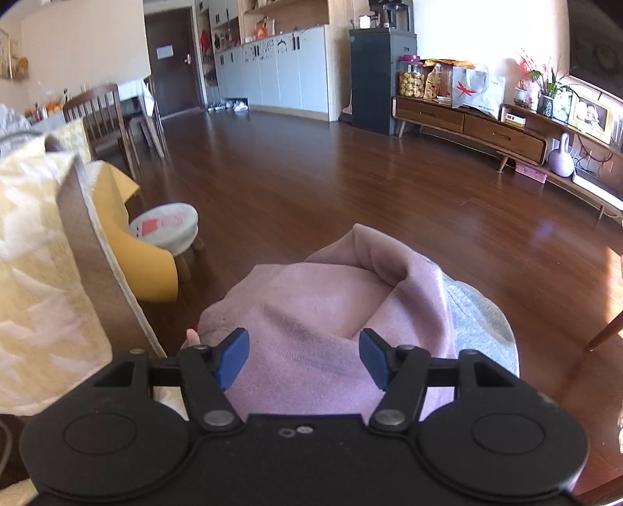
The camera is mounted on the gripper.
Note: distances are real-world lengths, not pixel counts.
1. Tell me the distance between the spot at (510, 194) and the spot at (549, 295).
0.76 meters
2. is the spot at (148, 149) more distant from the lens than the spot at (197, 123)
(yes/no)
No
3. Say how much deeper the spot at (465, 157) sits than the spot at (510, 194).
0.38 meters
4. Can you tell how far the spot at (434, 79) is from the camera?
1.53 meters
5. Compute the depth of the spot at (549, 295) in camera coordinates.
0.76 meters
6. Depth of the spot at (370, 178) from the viewer?
1.44 meters
7. I want to know how far the spot at (148, 149) is from the spot at (370, 178).
2.16 meters
